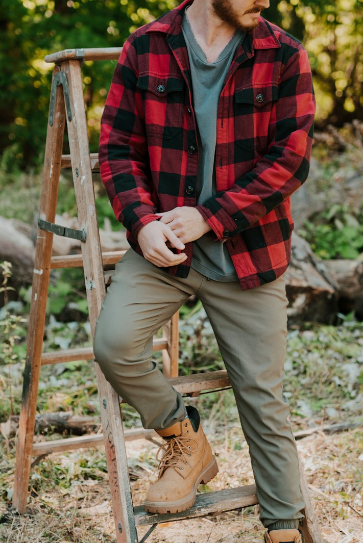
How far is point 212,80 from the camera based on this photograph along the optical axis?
2.13 metres

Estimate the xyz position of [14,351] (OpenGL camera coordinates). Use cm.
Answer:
(-102, -49, -414)

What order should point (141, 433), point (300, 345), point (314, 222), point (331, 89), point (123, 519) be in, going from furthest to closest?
point (331, 89), point (314, 222), point (300, 345), point (141, 433), point (123, 519)

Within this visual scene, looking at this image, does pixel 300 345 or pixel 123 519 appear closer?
pixel 123 519

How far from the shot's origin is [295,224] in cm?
513

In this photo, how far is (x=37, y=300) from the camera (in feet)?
8.52

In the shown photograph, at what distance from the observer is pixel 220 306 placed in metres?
2.16

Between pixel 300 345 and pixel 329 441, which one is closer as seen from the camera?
pixel 329 441

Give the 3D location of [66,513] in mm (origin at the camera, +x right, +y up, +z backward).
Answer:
(-464, -981, -2731)

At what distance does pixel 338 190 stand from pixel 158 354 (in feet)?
6.50

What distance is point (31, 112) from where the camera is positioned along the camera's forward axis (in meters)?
9.04

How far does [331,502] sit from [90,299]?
4.33 ft

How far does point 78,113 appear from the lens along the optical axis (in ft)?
7.78

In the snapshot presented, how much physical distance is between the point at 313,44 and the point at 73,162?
30.2ft

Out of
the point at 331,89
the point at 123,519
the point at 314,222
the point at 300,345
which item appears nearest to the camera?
the point at 123,519

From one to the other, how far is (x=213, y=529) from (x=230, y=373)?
32.3 inches

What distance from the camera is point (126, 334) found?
2.03 m

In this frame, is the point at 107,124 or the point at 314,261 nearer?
the point at 107,124

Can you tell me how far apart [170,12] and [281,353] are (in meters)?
1.20

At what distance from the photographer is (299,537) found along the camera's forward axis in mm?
2111

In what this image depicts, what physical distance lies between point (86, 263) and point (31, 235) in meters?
2.59

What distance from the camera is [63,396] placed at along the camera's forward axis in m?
3.66

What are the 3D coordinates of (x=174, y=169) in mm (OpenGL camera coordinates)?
(-21, 325, -2122)
